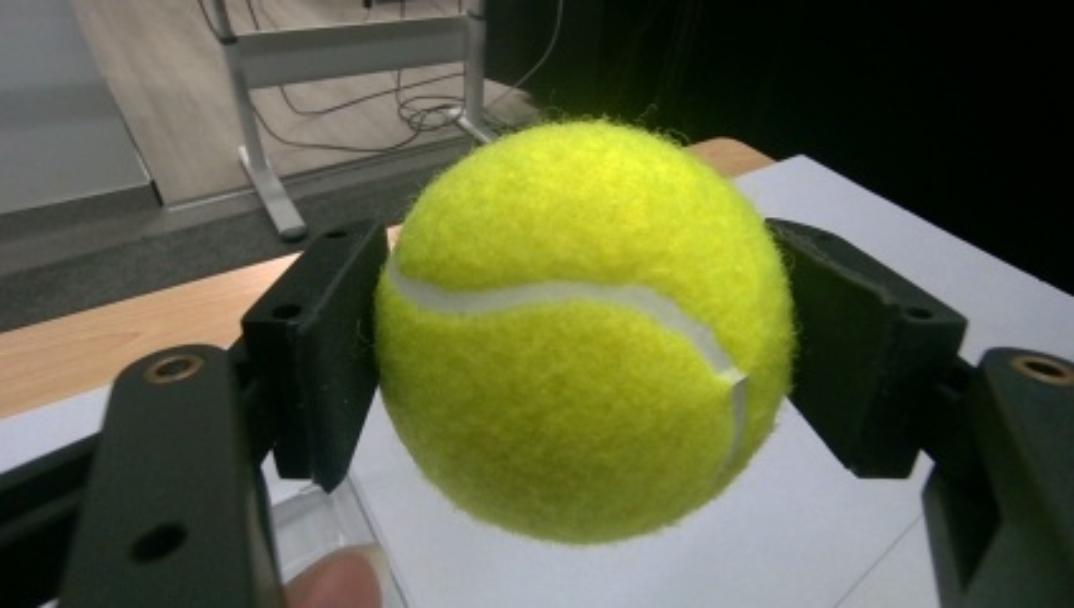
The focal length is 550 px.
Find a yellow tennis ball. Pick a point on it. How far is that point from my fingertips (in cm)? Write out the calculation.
Where the fingertips would meet: pixel (561, 280), depth ≈ 10.8 cm
Yellow tennis ball: pixel (583, 328), depth ≈ 7.5 cm
Forward = object depth − fingertip depth = 7.5 − 10.8 = -3.3 cm
Right of the fingertips ≈ 0.2 cm
Down from the fingertips ≈ 0.8 cm
Distance = √(forward² + right² + down²) = √((-3.3)² + 0.2² + 0.8²) = 3.4 cm
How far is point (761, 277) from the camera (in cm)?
8.4
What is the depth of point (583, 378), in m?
0.075
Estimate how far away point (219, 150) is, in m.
1.840
